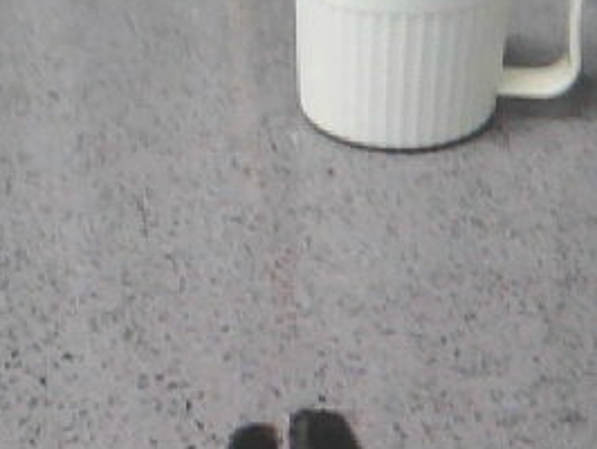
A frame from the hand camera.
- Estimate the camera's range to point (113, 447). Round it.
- ~29 centimetres
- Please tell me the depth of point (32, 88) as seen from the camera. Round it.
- ~45 centimetres
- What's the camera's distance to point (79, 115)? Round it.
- ~43 centimetres
